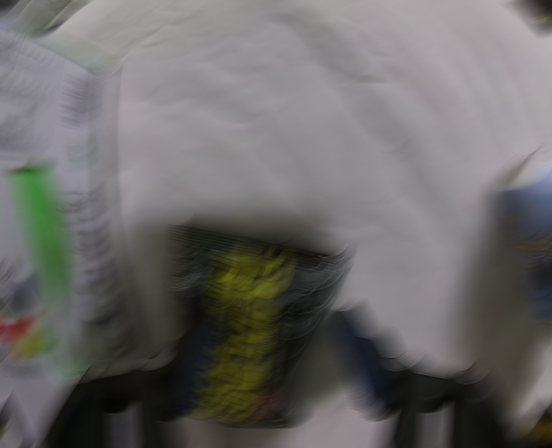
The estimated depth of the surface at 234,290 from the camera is 10.1 cm.
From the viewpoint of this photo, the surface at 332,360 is 11.2 cm away.
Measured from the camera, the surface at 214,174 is 11.4 cm away.
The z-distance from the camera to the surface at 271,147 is 11.0 cm.
